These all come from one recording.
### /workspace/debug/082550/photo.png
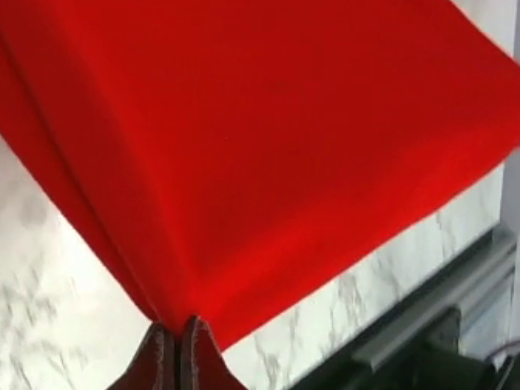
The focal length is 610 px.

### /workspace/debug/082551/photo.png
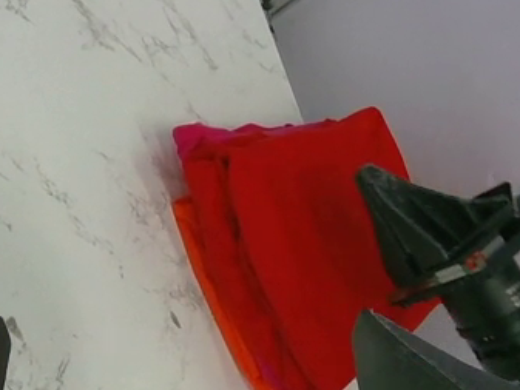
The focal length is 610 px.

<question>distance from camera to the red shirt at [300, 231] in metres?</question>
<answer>About 0.464 m.</answer>
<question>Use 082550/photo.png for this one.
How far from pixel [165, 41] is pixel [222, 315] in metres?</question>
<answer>The distance is about 0.114 m.</answer>
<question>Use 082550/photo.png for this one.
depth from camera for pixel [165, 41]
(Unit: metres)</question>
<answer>The camera is 0.224 m from pixel [165, 41].</answer>
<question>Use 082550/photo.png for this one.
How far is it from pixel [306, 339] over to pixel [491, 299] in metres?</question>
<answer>approx 0.412 m</answer>
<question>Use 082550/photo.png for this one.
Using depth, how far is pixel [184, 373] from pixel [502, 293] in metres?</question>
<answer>Around 0.755 m.</answer>
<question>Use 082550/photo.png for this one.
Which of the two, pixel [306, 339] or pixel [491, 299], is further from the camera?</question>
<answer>Pixel [491, 299], it's more distant.</answer>
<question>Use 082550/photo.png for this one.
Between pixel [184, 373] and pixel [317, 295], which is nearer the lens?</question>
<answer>Looks like pixel [184, 373].</answer>
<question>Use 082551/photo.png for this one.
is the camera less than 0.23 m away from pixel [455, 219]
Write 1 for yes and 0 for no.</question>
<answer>0</answer>
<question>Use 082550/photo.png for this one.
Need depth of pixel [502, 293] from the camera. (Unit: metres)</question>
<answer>0.782 m from the camera.</answer>
